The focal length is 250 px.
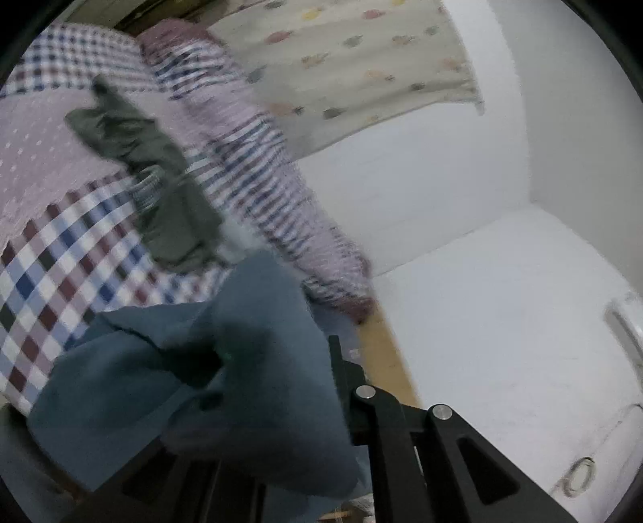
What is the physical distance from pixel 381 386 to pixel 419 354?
11.77 inches

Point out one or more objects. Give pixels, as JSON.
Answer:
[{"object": "checked bed", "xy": [60, 274]}]

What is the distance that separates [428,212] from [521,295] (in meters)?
0.913

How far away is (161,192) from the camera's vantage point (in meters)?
0.378

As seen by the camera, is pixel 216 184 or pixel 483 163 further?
pixel 483 163

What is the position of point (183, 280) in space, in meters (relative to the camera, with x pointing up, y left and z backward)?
(-0.003, 0.269, -0.450)

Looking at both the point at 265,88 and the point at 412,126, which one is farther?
the point at 412,126

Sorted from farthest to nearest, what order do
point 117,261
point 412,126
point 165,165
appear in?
point 412,126 > point 165,165 > point 117,261

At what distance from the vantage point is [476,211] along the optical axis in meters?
1.690

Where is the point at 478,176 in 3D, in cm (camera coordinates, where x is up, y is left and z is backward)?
(79.5, -125.2, -149.8)

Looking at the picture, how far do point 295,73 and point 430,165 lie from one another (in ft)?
3.462

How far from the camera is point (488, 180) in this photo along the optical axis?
1523mm

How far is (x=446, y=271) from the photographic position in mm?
1668

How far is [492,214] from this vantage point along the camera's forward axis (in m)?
1.720

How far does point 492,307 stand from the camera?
4.217 feet

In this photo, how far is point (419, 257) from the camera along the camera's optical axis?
1.892 m

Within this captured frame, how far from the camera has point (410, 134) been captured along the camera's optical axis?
1304mm

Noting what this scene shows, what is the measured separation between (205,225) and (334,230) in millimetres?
1085
